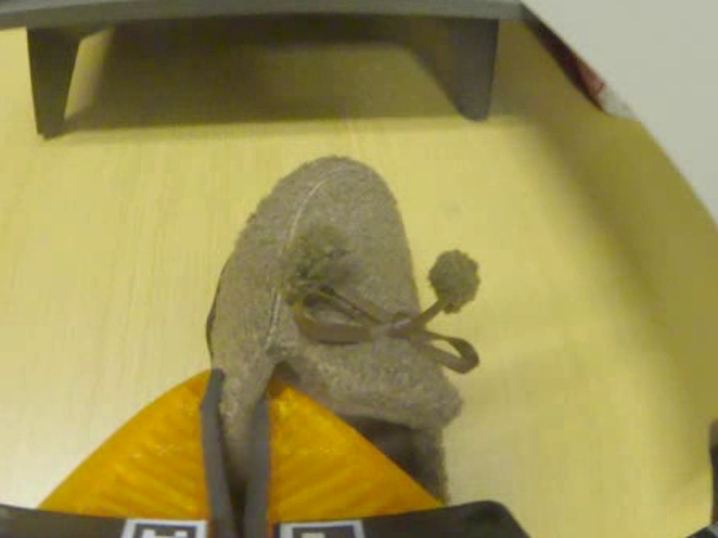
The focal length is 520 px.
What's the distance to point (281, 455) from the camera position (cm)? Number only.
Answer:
11.1
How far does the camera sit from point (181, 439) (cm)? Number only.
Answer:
11.2
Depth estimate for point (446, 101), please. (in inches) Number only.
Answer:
16.5
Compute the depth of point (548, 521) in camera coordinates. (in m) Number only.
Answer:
0.258
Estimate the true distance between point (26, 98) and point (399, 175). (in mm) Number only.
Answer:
319
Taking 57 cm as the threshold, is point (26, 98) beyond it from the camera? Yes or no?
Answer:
No
